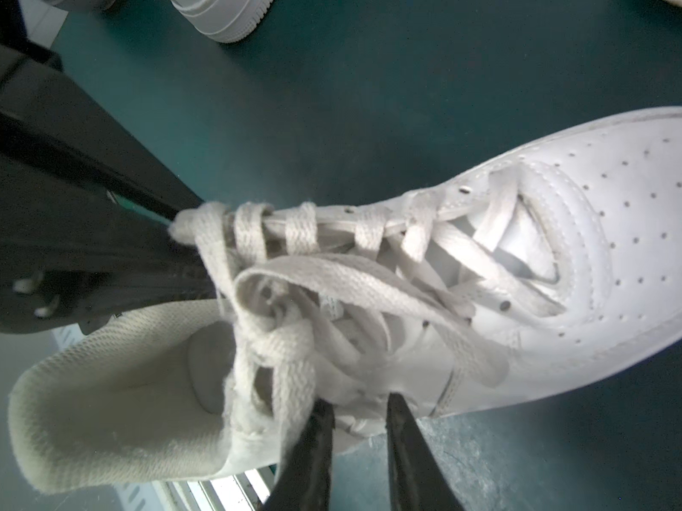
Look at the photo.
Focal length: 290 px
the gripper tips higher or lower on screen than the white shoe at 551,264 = lower
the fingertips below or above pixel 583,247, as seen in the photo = below
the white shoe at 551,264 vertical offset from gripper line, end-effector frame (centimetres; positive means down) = -4.0
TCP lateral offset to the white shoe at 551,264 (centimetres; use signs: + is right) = 7.0
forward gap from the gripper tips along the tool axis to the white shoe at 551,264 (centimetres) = 2.5
